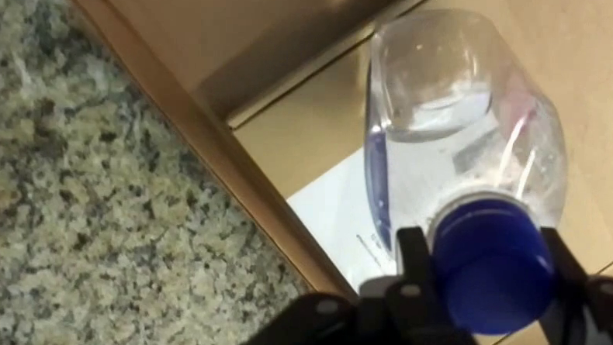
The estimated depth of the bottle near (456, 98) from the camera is 19.3 centimeters.
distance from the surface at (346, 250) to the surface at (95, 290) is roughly 15.2 centimeters
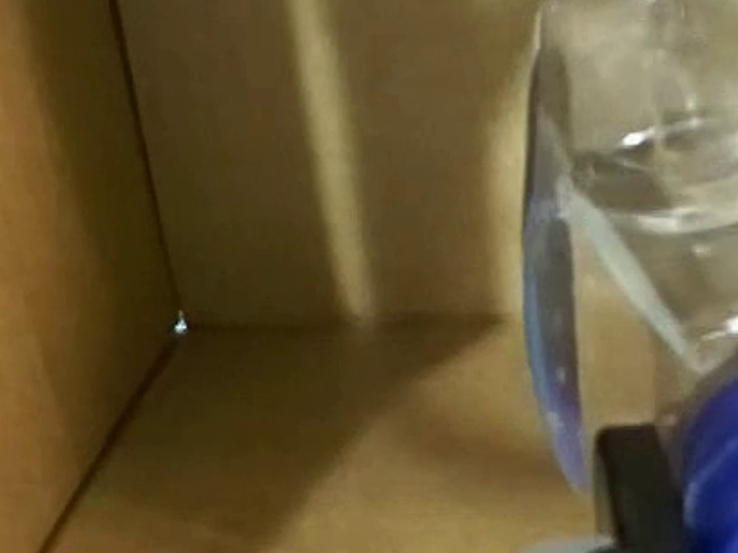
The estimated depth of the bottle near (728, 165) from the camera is 18.8 centimeters.
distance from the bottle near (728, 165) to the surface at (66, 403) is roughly 13.7 centimeters
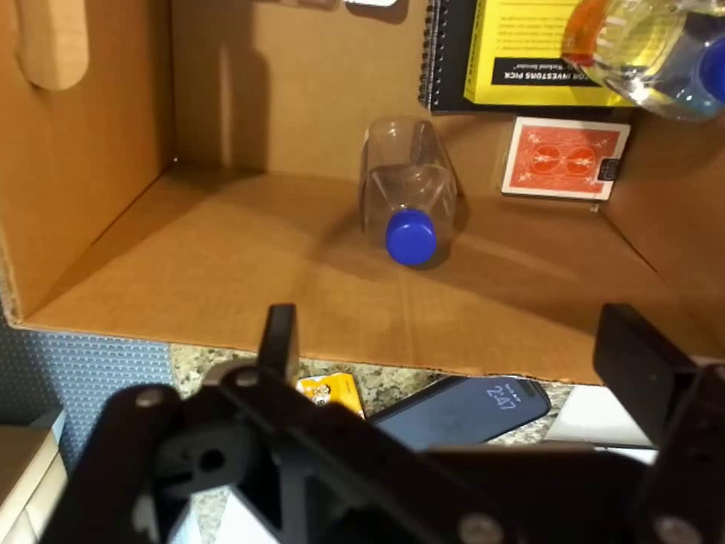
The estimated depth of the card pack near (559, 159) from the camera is 45.3 centimeters.
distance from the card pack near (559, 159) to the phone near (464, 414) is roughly 22.4 centimeters
